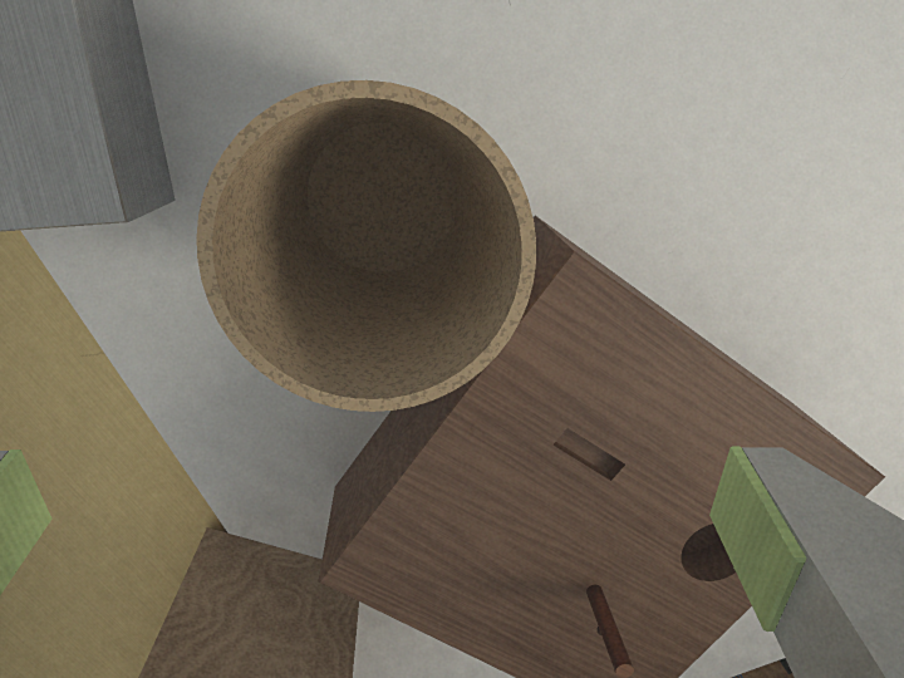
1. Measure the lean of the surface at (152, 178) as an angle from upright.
~0 deg.
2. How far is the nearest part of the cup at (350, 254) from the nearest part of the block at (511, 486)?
~1.2 centimeters.
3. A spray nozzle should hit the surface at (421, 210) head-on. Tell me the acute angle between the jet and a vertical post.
~0 deg.
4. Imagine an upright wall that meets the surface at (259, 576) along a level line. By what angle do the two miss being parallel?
~0 deg.
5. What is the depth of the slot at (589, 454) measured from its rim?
~0.4 centimeters.
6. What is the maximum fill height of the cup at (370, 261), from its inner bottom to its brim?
~8.1 centimeters.
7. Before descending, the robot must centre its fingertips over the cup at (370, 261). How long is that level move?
~2.7 centimeters.
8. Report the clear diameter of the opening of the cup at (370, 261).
~6.2 centimeters.
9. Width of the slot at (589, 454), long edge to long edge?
~0.7 centimeters.
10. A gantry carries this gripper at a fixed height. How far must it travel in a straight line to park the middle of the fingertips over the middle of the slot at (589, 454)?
~7.1 centimeters.
